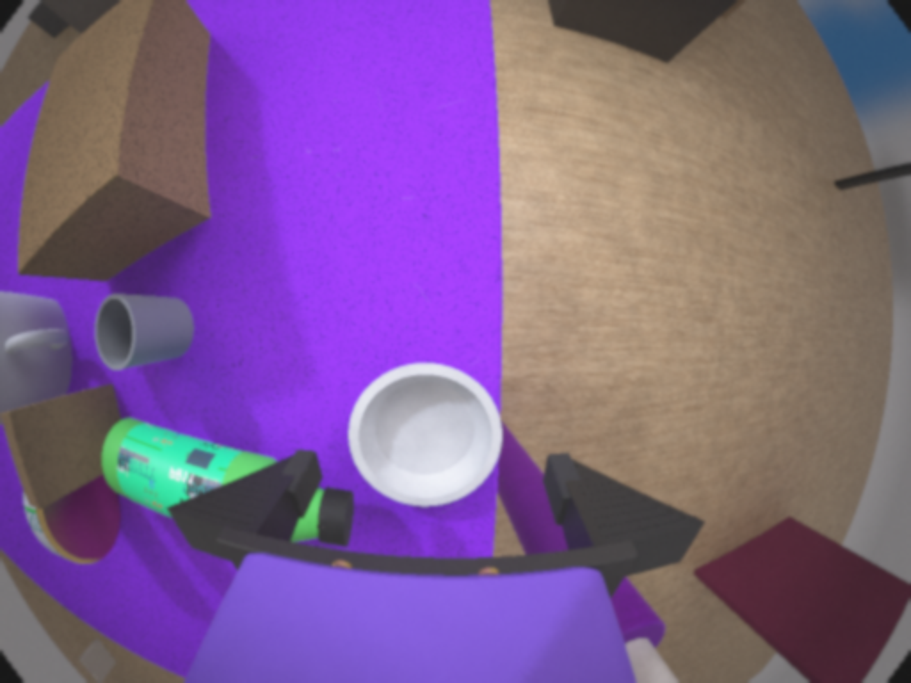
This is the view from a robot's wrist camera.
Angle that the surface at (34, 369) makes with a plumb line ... 4°
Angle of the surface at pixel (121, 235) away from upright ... 0°
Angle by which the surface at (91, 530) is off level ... 90°
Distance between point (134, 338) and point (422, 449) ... 15.6 centimeters
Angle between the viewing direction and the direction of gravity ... 7°
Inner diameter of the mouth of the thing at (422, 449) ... 6.4 centimeters
